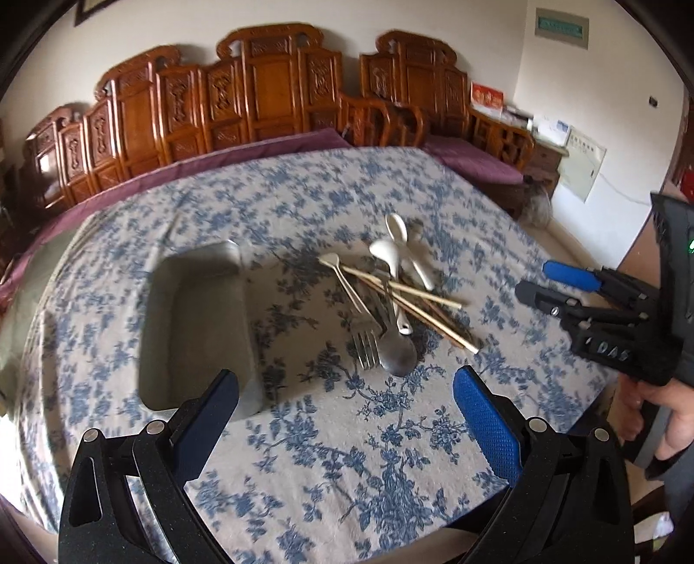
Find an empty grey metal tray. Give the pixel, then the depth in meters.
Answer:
(195, 329), 0.285 meters

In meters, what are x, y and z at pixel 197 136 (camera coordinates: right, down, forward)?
(-0.724, -0.772, 0.974)

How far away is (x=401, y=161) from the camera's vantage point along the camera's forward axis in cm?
65.7

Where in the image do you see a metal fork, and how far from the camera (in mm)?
(366, 342), 291 mm

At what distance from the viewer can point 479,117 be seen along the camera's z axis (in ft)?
3.854

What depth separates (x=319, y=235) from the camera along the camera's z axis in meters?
0.413

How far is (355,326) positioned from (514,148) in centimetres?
141.4

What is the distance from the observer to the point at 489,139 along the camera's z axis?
1.165m

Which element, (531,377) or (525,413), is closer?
(525,413)

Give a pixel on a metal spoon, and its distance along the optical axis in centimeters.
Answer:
(396, 353), 27.4 centimeters

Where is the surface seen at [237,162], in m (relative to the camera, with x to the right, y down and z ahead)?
(-0.431, -0.525, 0.903)

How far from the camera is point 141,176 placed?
916mm

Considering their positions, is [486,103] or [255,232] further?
[486,103]

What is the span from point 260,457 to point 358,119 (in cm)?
116.7

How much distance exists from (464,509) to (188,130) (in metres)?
1.534

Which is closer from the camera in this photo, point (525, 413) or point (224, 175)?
point (525, 413)

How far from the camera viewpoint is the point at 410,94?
1.147m

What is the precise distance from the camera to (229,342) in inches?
11.02

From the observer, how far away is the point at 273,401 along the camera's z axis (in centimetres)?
24.0

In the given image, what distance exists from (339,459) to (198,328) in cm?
21.8
